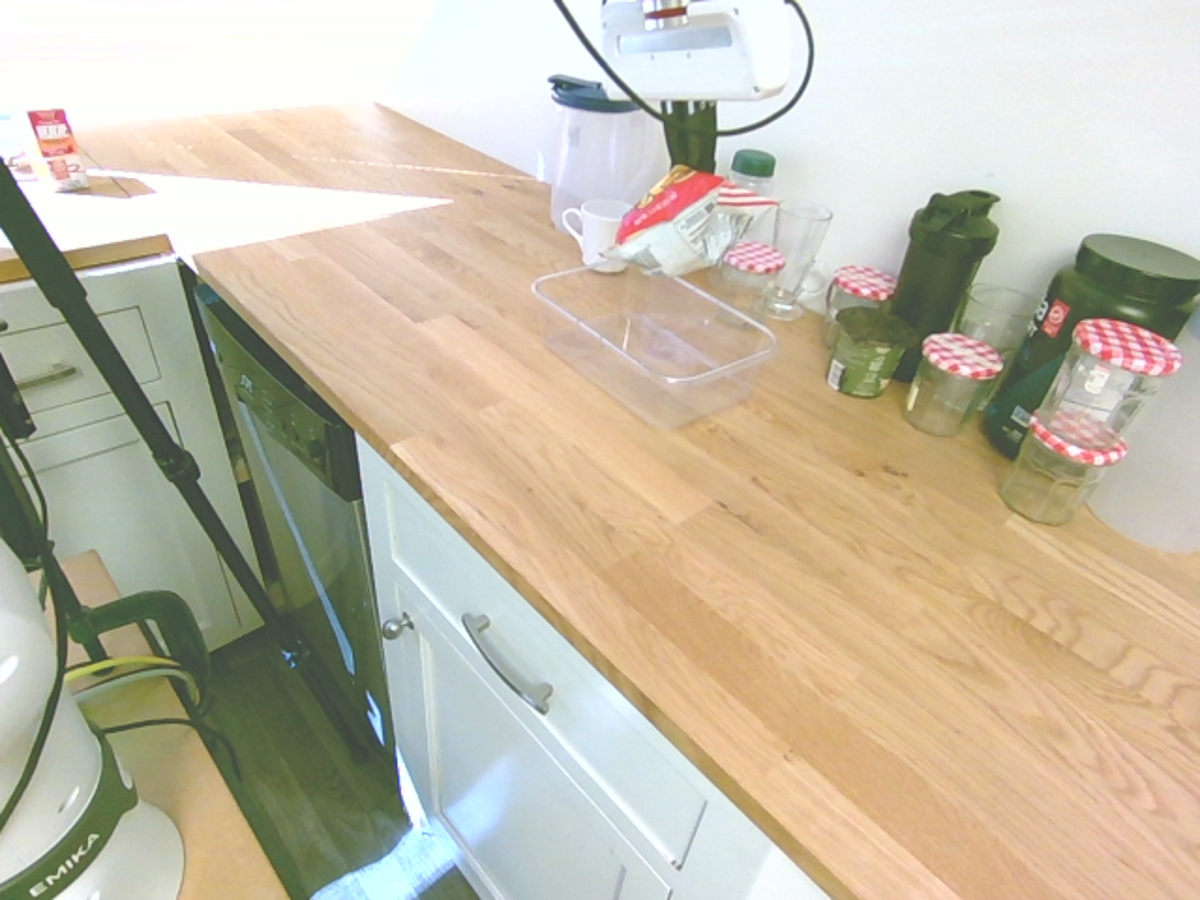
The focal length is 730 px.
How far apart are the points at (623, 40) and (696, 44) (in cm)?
9.2
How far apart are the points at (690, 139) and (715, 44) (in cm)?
8.6
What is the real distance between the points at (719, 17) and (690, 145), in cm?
11.5
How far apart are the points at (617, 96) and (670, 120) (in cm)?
6.8
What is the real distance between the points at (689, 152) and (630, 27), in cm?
11.9
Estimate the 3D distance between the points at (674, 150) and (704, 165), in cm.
3.3
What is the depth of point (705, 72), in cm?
60.7
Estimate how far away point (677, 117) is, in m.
0.66
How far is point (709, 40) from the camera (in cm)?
59.4
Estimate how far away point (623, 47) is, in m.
0.67
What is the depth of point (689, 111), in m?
0.65
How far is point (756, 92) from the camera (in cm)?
57.9
